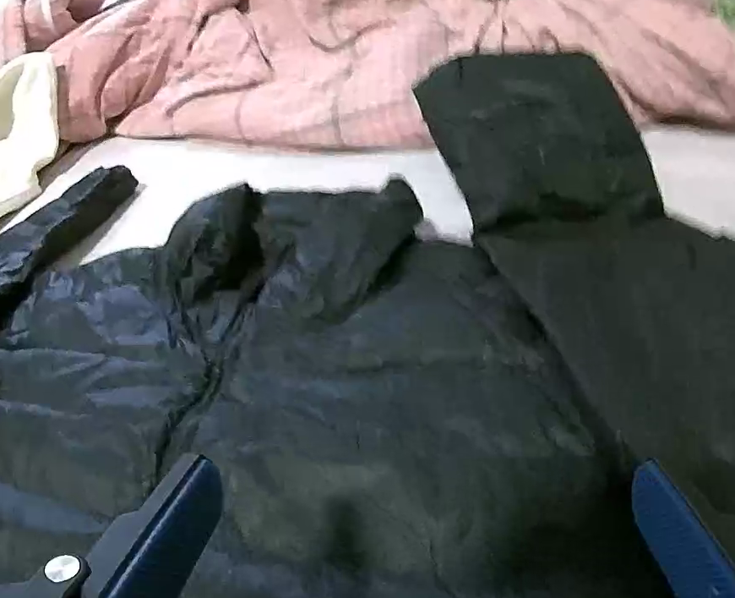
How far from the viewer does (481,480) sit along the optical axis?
6.90 inches

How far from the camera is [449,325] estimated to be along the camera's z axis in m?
0.236

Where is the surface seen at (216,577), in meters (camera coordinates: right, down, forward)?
(-0.056, 0.097, 0.161)

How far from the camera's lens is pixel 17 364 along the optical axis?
0.263m

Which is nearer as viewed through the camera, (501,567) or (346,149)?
(501,567)

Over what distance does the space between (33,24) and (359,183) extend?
578mm

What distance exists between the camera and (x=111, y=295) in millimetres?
298

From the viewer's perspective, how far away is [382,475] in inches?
7.25

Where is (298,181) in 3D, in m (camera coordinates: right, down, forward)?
(-0.059, -0.099, 0.432)

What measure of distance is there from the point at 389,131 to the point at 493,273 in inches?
8.91

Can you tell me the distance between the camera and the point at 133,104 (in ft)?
2.067

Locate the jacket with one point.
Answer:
(344, 382)

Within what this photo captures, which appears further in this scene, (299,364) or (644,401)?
(299,364)

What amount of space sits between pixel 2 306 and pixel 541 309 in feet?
1.133

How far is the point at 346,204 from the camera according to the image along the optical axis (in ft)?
1.023

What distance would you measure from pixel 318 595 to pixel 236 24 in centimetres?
63.2

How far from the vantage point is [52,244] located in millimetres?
364

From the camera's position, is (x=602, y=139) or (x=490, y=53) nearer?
(x=602, y=139)

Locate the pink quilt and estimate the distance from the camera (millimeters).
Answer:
(394,27), 487 millimeters
